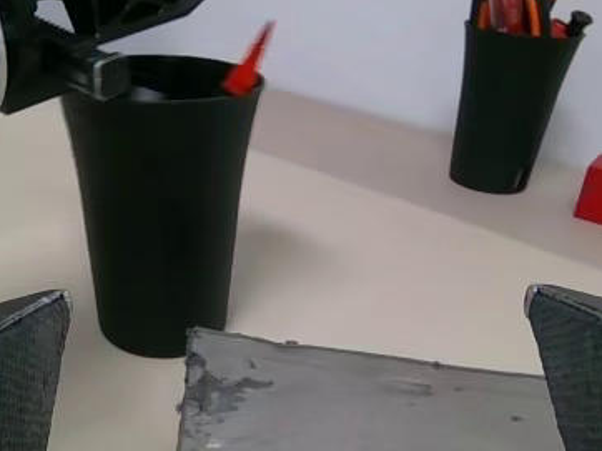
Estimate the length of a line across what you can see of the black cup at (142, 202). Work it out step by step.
Physical size: about 6.1 cm
Edges: (80, 193), (236, 217)
Apparent size = sqrt((236 - 80)^2 + (217 - 193)^2) = 158 px
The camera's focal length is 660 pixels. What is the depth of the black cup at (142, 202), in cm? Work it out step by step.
Depth = focal length * physical size / apparent size = 660 * 6.1 / 158 = 25.5 cm
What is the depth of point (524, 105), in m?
0.459
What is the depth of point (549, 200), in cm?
48.5
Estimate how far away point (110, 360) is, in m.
0.281
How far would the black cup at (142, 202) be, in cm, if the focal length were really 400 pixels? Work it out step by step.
Depth = focal length * physical size / apparent size = 400 * 6.1 / 158 = 15.4 cm
